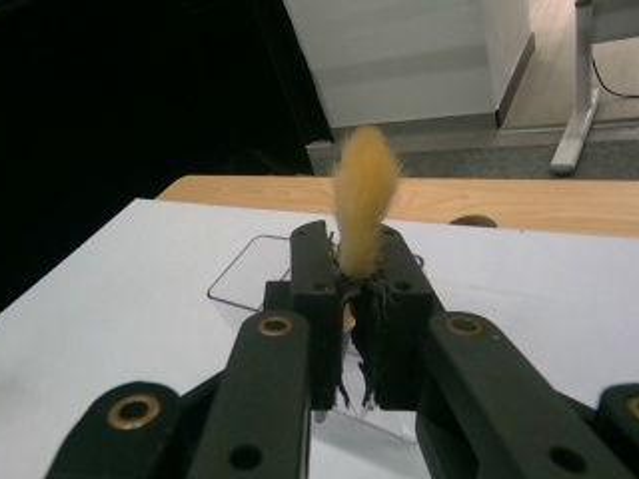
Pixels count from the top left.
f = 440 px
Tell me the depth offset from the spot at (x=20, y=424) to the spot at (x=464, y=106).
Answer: With the spot at (x=20, y=424) set to zero depth, the spot at (x=464, y=106) sits at 1406 mm.
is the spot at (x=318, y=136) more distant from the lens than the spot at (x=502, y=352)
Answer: Yes.
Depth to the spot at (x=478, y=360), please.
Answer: The spot at (x=478, y=360) has a depth from the camera of 64 mm.
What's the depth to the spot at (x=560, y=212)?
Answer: The depth of the spot at (x=560, y=212) is 399 mm.
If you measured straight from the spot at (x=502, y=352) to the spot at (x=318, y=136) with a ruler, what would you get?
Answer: The distance of the spot at (x=502, y=352) from the spot at (x=318, y=136) is about 2181 mm.
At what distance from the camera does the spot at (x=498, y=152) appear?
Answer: The distance from the camera to the spot at (x=498, y=152) comes out to 1657 mm.
